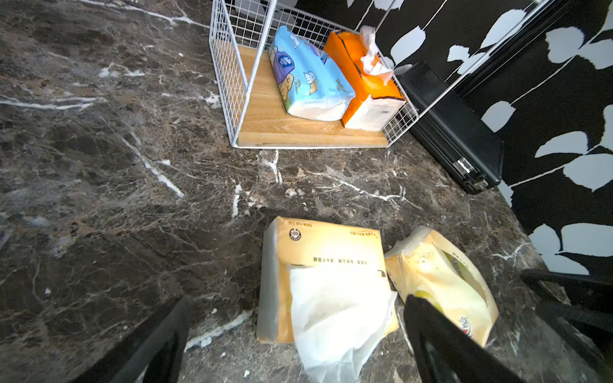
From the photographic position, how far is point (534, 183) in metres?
0.572

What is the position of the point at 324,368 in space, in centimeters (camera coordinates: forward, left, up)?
(14.6, -1.6, -11.6)

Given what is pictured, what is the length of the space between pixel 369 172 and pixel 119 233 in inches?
13.10

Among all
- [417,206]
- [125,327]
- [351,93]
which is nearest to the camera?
[125,327]

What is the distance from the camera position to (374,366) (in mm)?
224

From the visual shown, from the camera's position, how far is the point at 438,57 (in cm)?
62.8

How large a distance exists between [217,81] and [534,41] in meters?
0.841

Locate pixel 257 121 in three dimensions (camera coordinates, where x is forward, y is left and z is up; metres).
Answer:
(0.291, 0.059, 0.082)

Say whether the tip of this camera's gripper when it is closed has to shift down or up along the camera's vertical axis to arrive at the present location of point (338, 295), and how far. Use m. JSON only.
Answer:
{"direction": "down", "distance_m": 0.034}

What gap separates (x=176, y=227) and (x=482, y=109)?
89.1cm

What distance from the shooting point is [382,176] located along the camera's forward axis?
37.7cm

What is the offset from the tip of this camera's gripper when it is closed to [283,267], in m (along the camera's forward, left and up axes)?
(0.083, 0.015, -0.012)

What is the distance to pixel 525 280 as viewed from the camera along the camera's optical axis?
26.4 centimetres

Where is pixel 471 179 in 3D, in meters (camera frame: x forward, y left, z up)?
(0.455, -0.361, 0.012)

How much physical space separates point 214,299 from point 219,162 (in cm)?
13.9

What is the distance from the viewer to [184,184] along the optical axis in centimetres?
22.7

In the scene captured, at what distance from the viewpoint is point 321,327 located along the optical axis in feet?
0.521

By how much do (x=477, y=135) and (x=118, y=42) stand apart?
0.674 m

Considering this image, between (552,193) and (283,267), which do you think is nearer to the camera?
(283,267)

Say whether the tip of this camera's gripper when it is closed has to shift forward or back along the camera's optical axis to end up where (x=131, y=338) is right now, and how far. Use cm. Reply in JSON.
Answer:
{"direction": "back", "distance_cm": 3.2}

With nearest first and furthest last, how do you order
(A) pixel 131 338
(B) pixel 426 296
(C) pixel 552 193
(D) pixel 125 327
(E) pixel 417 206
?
(A) pixel 131 338, (D) pixel 125 327, (B) pixel 426 296, (E) pixel 417 206, (C) pixel 552 193

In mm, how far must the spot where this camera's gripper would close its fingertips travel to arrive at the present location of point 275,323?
81

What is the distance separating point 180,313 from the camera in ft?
0.272

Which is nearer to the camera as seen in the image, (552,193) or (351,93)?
(351,93)

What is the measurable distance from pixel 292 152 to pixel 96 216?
8.63 inches

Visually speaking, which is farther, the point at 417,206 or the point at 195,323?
the point at 417,206

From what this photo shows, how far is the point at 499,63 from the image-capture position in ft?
2.128
